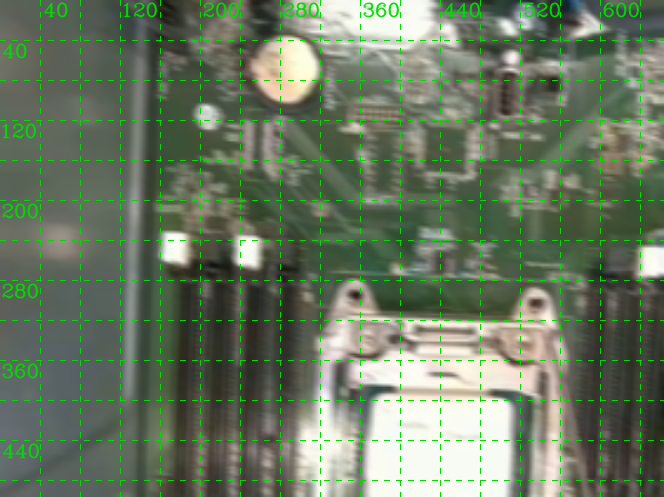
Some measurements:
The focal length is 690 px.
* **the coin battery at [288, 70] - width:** 2 cm
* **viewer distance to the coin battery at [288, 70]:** 20 cm
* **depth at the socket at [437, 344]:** 21 cm
